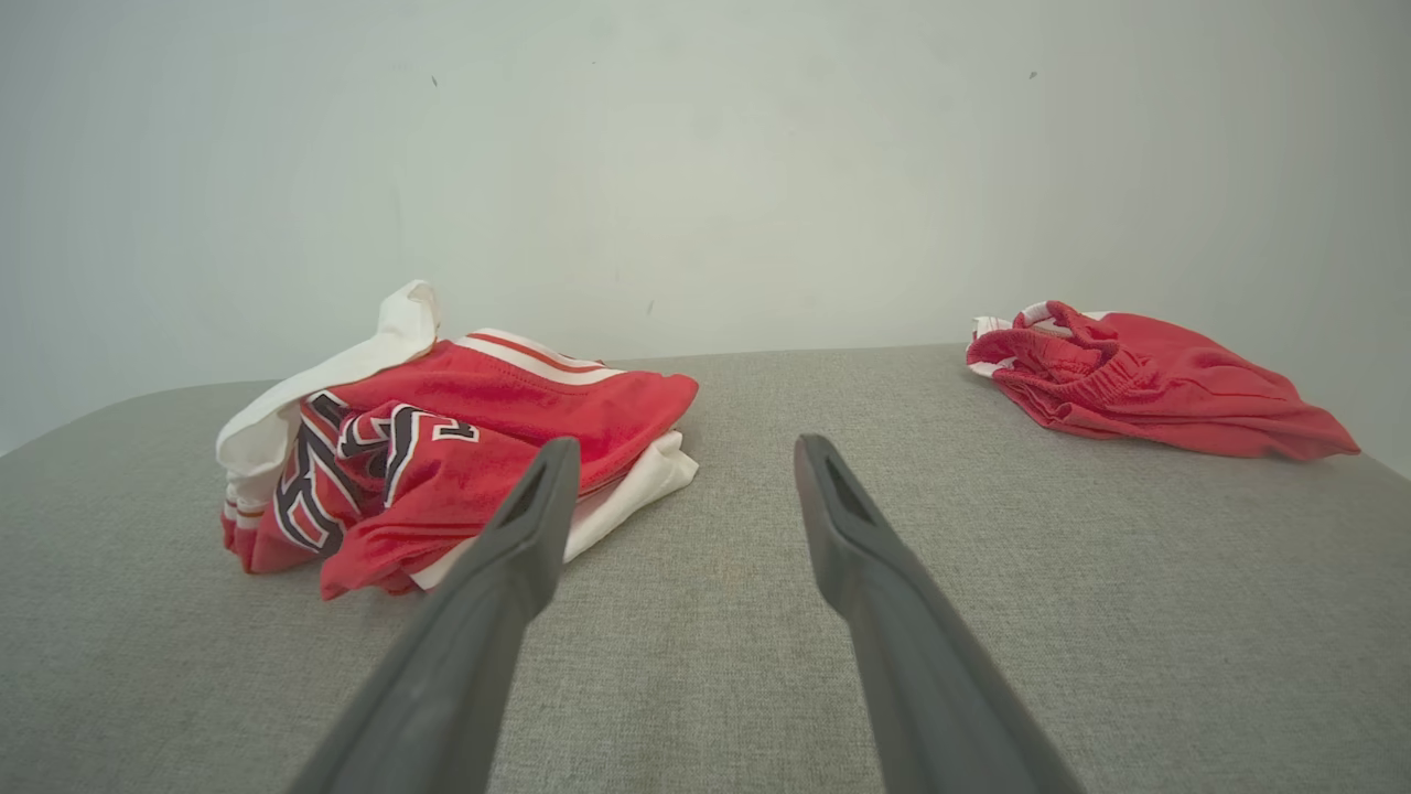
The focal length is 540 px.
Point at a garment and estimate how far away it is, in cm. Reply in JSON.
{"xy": [409, 442], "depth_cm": 20.1}
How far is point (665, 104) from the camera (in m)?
0.53
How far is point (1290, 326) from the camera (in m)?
0.57
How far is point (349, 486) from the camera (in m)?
0.22
